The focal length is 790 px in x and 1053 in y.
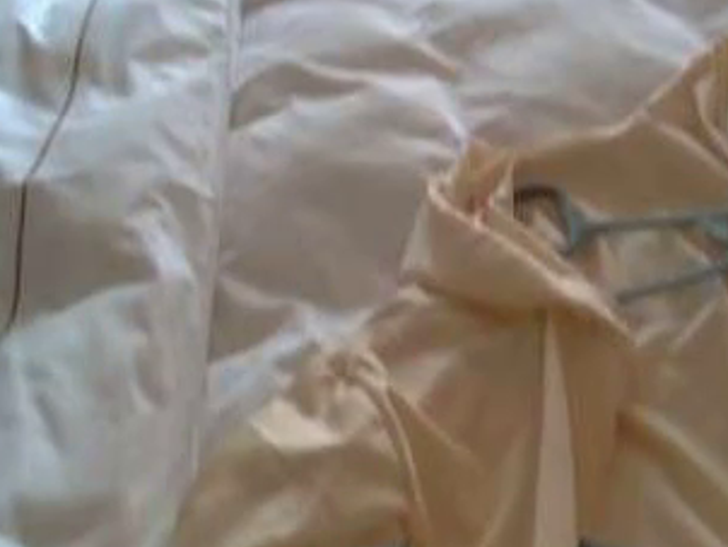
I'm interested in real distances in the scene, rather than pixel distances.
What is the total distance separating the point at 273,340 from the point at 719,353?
0.359m

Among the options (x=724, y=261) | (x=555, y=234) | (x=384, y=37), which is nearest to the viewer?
(x=724, y=261)

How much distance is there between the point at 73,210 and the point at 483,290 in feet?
1.261

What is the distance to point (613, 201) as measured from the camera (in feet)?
2.233

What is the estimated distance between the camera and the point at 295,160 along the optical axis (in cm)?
83.0

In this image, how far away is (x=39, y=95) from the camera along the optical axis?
958 millimetres

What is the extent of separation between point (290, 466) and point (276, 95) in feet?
1.685

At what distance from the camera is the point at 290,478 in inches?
19.58

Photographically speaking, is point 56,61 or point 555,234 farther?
point 56,61

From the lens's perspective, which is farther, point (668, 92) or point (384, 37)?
point (384, 37)

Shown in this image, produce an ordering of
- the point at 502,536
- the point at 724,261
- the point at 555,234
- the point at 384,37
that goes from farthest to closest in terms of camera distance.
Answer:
the point at 384,37, the point at 555,234, the point at 724,261, the point at 502,536

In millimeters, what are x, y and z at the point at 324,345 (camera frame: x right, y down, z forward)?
(-30, 44, 637)

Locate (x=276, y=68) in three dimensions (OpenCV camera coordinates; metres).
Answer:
(-0.103, -0.188, 0.990)

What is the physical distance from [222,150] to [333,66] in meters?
0.169

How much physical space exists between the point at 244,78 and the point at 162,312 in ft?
1.251

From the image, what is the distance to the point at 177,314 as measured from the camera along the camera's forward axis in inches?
26.74

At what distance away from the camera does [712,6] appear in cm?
88.0

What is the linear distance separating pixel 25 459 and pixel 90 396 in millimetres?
61

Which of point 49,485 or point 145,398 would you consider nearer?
point 49,485

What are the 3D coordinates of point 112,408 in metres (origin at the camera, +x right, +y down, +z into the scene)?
(-0.181, 0.075, 0.594)

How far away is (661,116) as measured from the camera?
2.375ft

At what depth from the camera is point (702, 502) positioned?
0.472 metres

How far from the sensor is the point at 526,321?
0.580 metres
